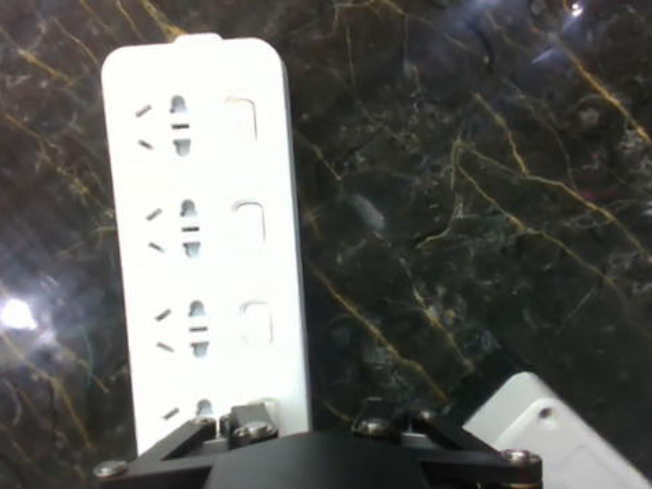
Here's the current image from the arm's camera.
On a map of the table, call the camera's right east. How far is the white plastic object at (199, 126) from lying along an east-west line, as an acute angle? 86°
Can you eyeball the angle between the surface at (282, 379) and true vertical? 86°
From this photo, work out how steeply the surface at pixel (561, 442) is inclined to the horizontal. 3°
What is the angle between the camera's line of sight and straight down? 6°
